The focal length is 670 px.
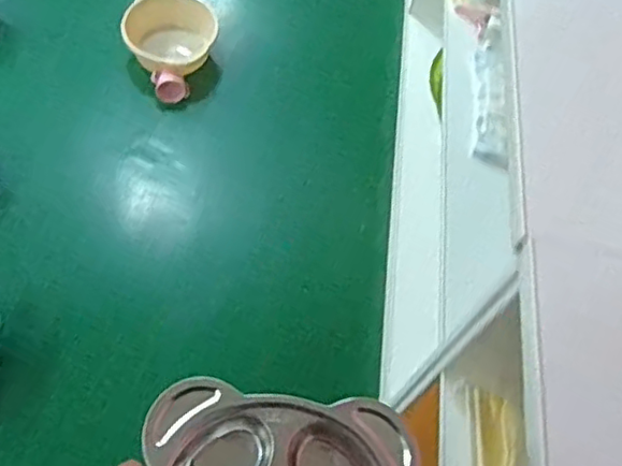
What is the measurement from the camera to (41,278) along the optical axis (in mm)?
1810

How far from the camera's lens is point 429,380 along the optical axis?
1.163 metres

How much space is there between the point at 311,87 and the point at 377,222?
55.2cm

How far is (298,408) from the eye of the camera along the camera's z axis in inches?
22.12

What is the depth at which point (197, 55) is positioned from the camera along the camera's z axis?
2.077 m

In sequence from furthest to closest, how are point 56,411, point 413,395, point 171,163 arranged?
point 171,163 > point 56,411 > point 413,395

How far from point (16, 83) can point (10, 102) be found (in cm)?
7.5

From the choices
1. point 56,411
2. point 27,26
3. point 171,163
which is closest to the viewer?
point 56,411

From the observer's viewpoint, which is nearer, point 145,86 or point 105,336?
point 105,336

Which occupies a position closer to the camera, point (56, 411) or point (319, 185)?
point (56, 411)

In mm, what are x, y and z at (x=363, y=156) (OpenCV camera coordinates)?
(160, -243, 2076)

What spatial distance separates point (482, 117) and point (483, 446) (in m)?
0.655

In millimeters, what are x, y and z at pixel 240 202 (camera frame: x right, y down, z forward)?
(-211, -94, 1958)

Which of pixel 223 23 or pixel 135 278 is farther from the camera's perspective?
pixel 223 23

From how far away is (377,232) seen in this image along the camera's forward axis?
1910 mm

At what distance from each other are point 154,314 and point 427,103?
94.8 cm

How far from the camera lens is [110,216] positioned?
73.44 inches

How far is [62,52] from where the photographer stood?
2.164 metres

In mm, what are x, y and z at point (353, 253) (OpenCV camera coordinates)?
(116, 54, 1875)

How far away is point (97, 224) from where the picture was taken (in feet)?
6.097

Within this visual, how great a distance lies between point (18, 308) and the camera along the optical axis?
176.8cm

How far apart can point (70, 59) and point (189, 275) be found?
2.893 ft

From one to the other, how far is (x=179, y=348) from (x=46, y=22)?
4.035 ft
